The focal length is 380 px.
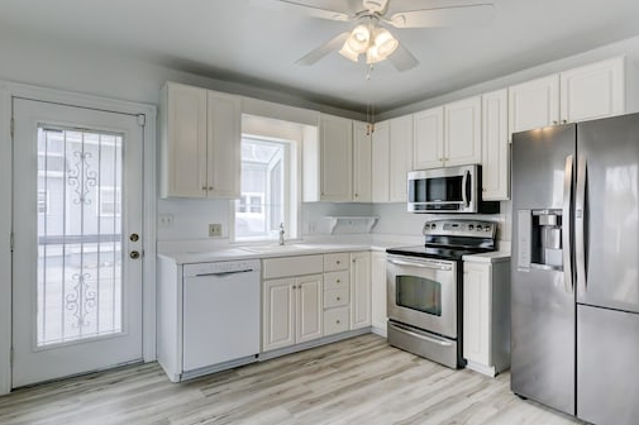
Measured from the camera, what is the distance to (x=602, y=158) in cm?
207

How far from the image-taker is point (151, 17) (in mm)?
2484

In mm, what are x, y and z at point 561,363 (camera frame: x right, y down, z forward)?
(1478, 924, 2221)

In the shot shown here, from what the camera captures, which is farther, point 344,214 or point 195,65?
point 344,214

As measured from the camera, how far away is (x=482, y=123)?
317 centimetres

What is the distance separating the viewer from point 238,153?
11.1 ft

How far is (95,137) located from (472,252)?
10.3 feet

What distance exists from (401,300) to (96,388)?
96.8 inches

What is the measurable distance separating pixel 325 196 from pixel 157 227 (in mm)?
1609

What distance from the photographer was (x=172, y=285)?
2894 millimetres

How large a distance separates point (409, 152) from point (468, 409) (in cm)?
237

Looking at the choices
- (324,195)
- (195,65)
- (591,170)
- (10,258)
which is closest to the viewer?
(591,170)

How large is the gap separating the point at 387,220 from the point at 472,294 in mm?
1699

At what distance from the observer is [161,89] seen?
3273mm

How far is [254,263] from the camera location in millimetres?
3137

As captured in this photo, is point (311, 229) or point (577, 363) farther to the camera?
point (311, 229)

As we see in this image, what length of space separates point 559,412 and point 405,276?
4.86 feet

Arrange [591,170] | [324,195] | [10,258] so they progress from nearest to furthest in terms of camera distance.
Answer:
[591,170]
[10,258]
[324,195]

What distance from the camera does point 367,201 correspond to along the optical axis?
427 centimetres

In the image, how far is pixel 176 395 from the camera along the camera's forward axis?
2659 millimetres

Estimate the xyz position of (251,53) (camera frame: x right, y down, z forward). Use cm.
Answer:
(-52, -123, 300)

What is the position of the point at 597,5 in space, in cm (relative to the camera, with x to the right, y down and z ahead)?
(165, -123, 217)

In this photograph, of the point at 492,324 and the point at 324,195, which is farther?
the point at 324,195
